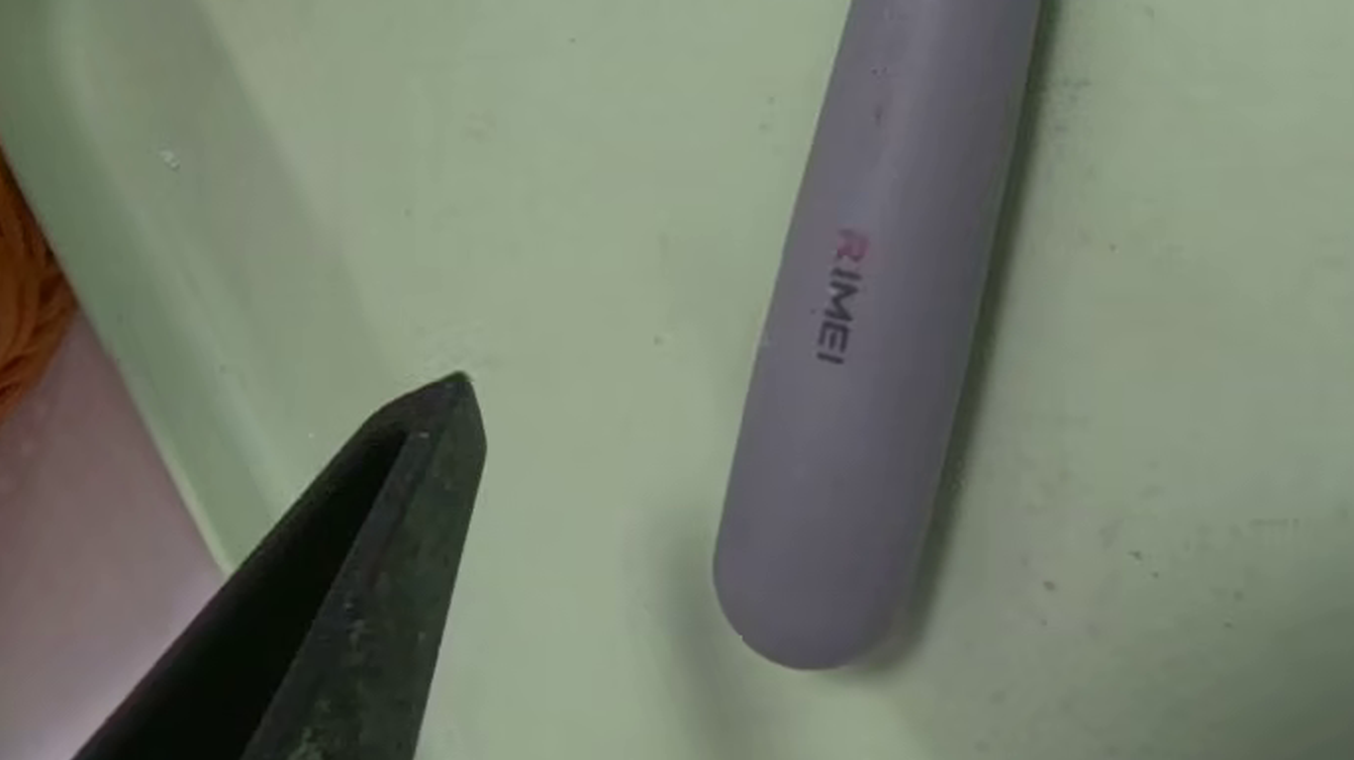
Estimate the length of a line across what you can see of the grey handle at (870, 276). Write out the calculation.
Actual span ≈ 2.1 cm
Edge pixels: (781, 256), (980, 302)
Span in the image = √((980 - 781)² + (302 - 256)²) = 204 px
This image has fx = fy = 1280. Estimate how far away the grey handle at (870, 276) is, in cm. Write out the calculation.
Distance = focal length × actual span / span in the image = 1280 × 2.1 / 204 = 13.2 cm
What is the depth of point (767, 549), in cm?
13.9
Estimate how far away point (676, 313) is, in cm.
16.4
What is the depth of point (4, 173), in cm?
19.7
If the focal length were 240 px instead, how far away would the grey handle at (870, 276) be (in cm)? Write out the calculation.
Distance = focal length × actual span / span in the image = 240 × 2.1 / 204 = 2.5 cm
